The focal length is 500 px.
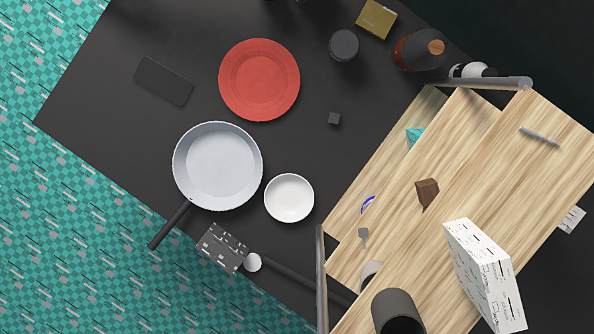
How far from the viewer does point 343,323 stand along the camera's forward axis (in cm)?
77.0

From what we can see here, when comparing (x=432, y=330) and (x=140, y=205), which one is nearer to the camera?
(x=432, y=330)

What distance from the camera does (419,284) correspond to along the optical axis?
755 mm

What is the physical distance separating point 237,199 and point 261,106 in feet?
0.850

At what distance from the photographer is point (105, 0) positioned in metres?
2.133

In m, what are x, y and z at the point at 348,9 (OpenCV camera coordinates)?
(0.131, -0.402, 1.286)

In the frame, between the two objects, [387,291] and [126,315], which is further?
[126,315]

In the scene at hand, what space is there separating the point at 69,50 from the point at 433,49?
1741 millimetres

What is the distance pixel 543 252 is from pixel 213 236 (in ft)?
2.938

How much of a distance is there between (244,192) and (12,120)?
1449 mm

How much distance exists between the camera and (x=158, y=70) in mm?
1321

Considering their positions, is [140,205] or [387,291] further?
[140,205]

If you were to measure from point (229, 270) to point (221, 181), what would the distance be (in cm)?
23.7

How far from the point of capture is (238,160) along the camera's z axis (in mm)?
1359

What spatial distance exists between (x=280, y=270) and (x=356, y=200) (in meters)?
0.285

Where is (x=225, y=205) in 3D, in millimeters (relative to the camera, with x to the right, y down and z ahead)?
(-191, 104, 1351)

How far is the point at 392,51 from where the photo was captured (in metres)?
1.275

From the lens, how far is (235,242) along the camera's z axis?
1373 mm

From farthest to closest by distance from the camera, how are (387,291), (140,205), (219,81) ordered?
(140,205) > (219,81) > (387,291)

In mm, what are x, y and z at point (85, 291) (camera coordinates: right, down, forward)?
(-991, 587, 2364)

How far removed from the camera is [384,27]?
1262mm

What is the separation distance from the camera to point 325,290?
95.5 centimetres

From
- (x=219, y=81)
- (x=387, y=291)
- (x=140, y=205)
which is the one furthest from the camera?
(x=140, y=205)
